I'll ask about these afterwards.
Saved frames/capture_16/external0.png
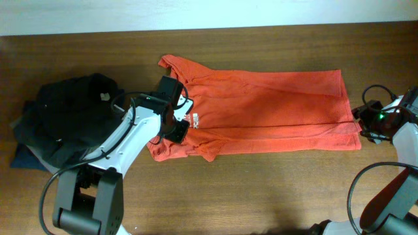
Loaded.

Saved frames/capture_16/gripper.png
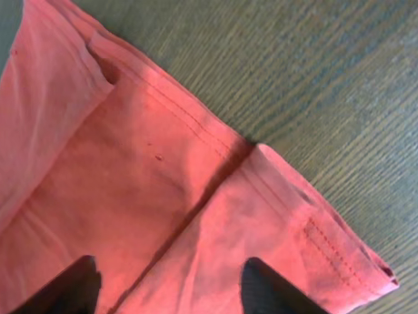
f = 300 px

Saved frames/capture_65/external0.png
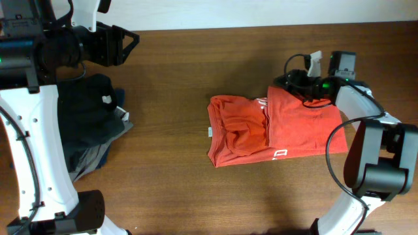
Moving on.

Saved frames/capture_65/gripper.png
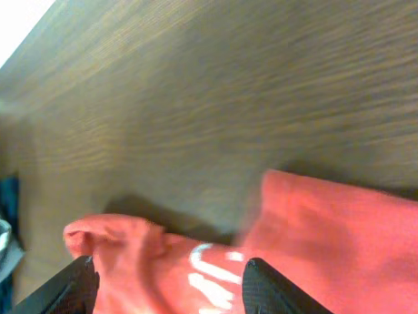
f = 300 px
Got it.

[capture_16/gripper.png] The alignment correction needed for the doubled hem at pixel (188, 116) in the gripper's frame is 1.1 centimeters right and 2.2 centimeters up.
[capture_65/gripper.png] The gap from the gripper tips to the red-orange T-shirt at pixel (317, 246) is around 7.5 centimeters.
